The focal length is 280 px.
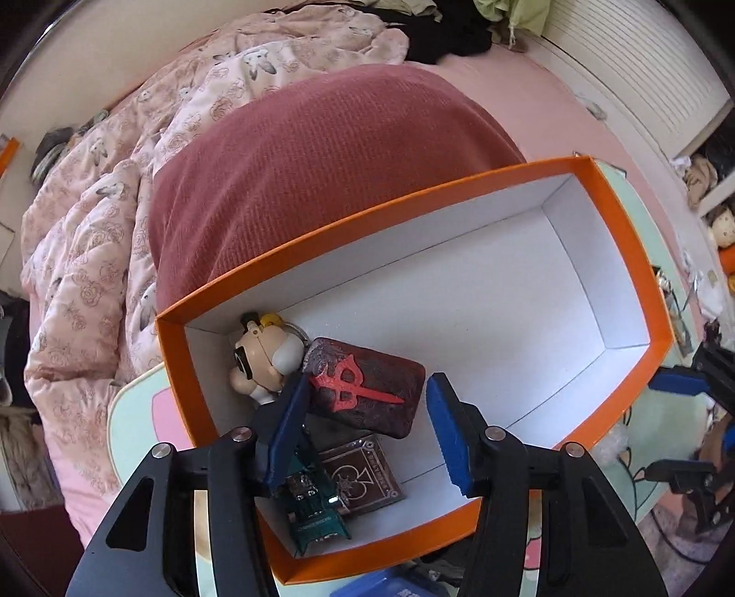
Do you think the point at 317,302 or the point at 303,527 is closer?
the point at 303,527

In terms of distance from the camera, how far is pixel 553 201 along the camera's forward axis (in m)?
0.153

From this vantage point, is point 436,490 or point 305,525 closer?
point 305,525

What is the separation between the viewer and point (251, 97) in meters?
0.309

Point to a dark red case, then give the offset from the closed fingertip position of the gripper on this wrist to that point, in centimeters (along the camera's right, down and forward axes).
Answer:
(367, 394), offset (0.1, 0.4, -0.8)

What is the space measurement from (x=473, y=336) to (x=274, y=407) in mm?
116

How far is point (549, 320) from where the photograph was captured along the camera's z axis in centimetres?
15.7

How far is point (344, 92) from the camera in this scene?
6.05 inches

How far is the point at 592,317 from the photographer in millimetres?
155

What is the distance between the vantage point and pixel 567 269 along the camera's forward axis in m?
0.163

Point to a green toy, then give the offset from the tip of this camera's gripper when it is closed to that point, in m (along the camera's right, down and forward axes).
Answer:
(312, 514), offset (-0.024, 0.060, -0.027)

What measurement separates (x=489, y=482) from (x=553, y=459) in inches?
0.90

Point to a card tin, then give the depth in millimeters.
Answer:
(362, 478), 122 millimeters

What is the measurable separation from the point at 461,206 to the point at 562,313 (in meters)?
0.105

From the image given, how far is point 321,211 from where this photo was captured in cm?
14.5

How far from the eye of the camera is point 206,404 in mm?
102

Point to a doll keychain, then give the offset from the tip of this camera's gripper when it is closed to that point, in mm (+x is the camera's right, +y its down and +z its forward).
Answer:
(259, 362), offset (-49, -10, -9)

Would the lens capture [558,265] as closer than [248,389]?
No

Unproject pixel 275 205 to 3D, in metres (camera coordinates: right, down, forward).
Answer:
(-0.050, -0.057, 0.145)

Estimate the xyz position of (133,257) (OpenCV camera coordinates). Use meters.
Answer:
(-0.340, -0.075, 0.306)

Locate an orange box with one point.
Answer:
(636, 256)

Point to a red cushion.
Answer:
(321, 152)

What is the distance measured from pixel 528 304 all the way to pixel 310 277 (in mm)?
133
